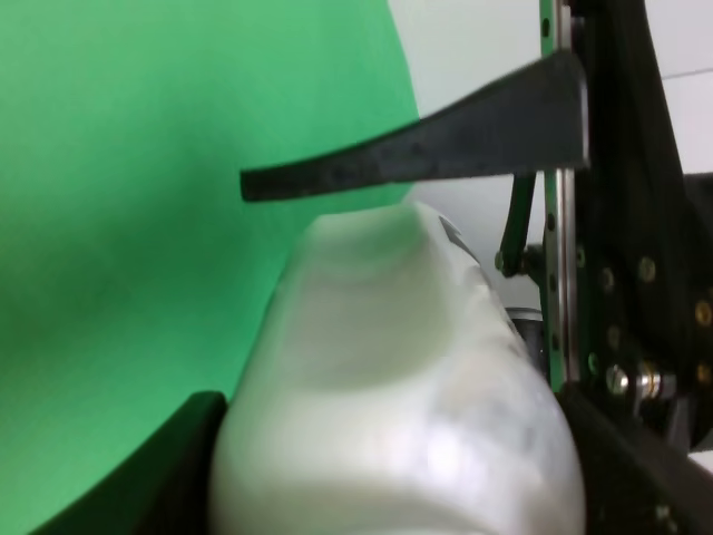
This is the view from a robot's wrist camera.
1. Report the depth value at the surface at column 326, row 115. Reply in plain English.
Seen from the camera, the surface at column 326, row 115 lies at a depth of 0.567m.
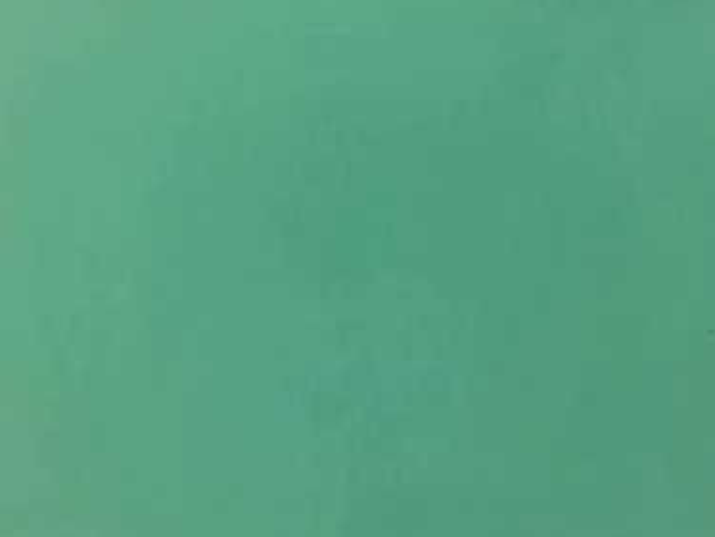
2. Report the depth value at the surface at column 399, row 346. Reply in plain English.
Seen from the camera, the surface at column 399, row 346 lies at a depth of 0.361m.
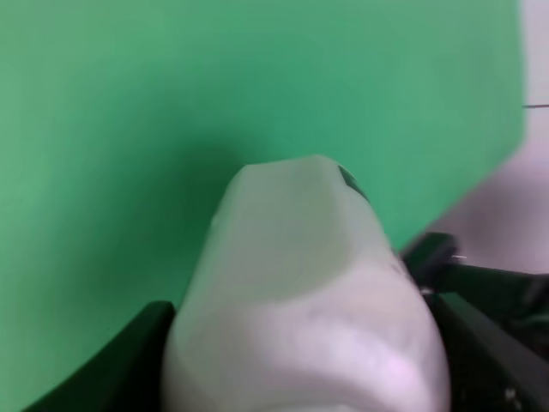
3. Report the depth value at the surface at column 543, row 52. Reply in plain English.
Seen from the camera, the surface at column 543, row 52 lies at a depth of 0.558m.
